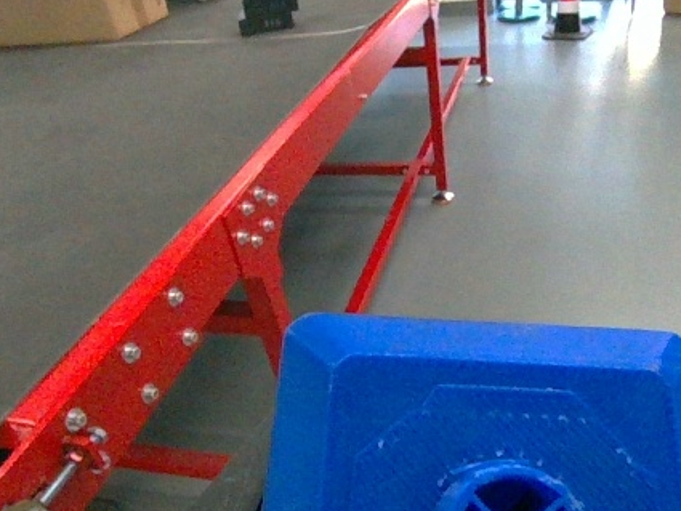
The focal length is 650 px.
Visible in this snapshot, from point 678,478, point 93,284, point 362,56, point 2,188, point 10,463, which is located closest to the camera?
point 678,478

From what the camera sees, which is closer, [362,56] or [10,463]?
[10,463]

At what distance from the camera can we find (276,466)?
66 mm

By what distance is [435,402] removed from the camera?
64 mm

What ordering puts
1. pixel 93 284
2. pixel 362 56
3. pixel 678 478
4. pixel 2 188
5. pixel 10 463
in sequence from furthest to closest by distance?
pixel 362 56, pixel 2 188, pixel 93 284, pixel 10 463, pixel 678 478

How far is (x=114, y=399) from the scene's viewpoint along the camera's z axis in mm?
608

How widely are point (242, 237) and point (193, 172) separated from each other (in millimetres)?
153

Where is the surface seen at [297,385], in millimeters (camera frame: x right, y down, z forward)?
(-4, 13, 67)

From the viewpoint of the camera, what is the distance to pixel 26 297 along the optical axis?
0.721m

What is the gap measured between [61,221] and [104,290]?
22.3 centimetres

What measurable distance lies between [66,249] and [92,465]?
32.7 centimetres

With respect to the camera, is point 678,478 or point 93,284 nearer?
point 678,478

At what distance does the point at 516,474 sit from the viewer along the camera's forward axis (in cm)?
6.2

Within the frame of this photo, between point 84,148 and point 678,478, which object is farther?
point 84,148

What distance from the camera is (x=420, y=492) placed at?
0.063 m

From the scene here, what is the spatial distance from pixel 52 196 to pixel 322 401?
0.979 m

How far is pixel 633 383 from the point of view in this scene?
0.062 meters

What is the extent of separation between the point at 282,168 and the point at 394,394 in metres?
0.936

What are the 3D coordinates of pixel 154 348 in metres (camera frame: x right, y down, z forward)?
(-0.186, 0.094, 0.670)

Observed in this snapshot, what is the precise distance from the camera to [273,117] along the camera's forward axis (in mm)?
1095

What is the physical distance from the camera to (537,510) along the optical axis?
0.205 feet

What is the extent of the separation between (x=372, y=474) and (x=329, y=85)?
1192 mm

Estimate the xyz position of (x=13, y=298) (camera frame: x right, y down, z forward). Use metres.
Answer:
(-0.346, 0.047, 0.722)
